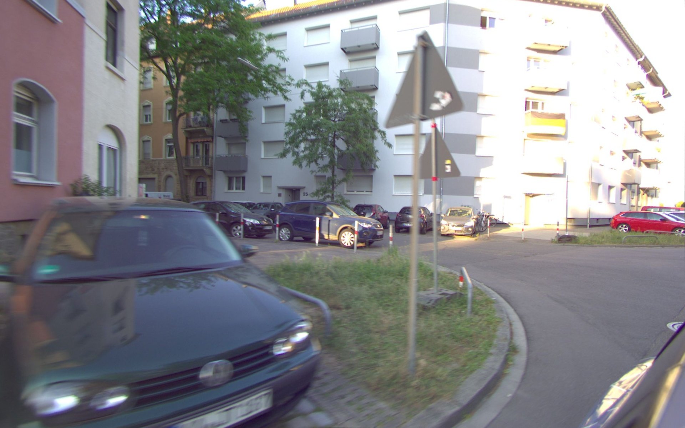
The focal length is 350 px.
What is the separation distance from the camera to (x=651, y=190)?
39.5m

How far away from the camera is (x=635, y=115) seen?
103 feet

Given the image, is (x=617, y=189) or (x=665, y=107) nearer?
(x=617, y=189)

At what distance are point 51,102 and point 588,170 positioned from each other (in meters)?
30.3

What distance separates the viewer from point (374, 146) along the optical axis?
22024 millimetres

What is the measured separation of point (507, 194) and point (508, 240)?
9688mm

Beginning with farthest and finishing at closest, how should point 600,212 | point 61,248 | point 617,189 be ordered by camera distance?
1. point 617,189
2. point 600,212
3. point 61,248

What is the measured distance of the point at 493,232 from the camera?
19.3 meters

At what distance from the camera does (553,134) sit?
25.1 m

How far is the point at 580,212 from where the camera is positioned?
84.1 feet

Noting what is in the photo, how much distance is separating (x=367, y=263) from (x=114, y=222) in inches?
193

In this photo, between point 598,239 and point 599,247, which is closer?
point 599,247

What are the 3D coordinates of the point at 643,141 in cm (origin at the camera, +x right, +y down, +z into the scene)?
(2652, -577, 3080)

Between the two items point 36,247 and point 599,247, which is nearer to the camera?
point 36,247

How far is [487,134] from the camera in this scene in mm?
24755

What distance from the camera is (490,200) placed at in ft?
71.0

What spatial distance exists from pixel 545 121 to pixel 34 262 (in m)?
27.4

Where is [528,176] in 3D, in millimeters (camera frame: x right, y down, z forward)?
(13424, -2305, 24978)

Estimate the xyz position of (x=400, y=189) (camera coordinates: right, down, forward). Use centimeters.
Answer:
(443, -138, 2528)

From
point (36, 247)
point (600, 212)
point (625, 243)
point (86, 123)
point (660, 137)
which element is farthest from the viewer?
point (660, 137)

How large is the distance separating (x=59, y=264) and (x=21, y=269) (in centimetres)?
19

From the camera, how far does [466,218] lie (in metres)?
17.9

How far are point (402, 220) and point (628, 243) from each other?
9.86 meters
